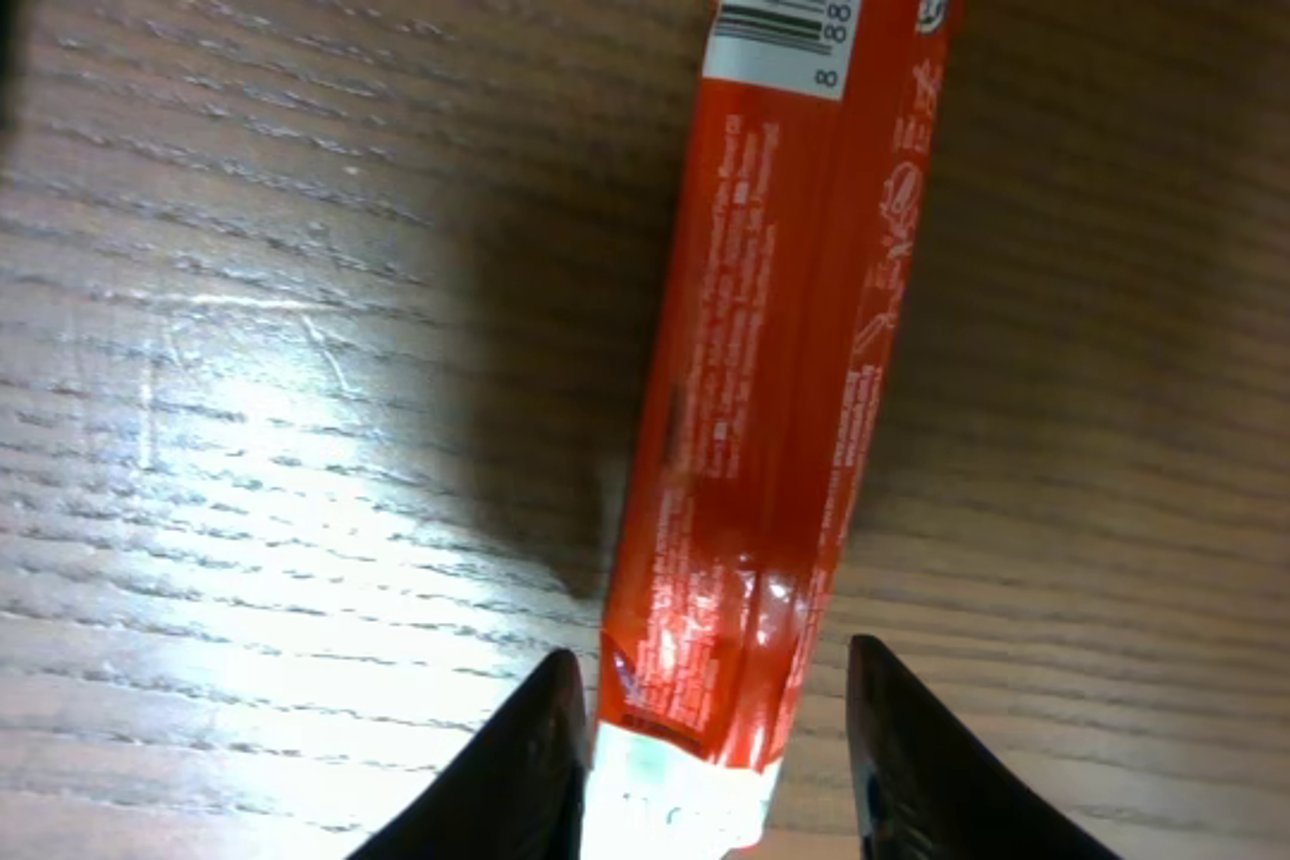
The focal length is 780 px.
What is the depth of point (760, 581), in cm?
9.0
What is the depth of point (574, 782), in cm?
8.9
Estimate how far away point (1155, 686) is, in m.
0.14
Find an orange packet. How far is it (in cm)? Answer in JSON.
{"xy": [822, 68], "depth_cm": 7.9}
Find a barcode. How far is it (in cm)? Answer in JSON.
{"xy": [784, 39], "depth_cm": 7.9}
